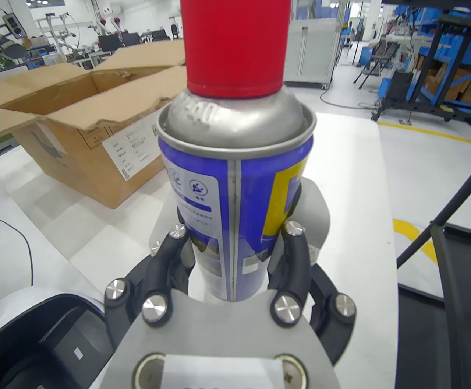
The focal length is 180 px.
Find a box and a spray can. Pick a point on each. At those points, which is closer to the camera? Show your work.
Box: at (53, 99), depth ≈ 37.1 cm
Spray can: at (236, 139), depth ≈ 5.5 cm
Compare the depths: 5.5 < 37.1
Closer to the camera: spray can
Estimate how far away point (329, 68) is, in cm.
246.8
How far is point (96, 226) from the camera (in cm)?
26.3
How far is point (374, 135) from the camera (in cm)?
38.8
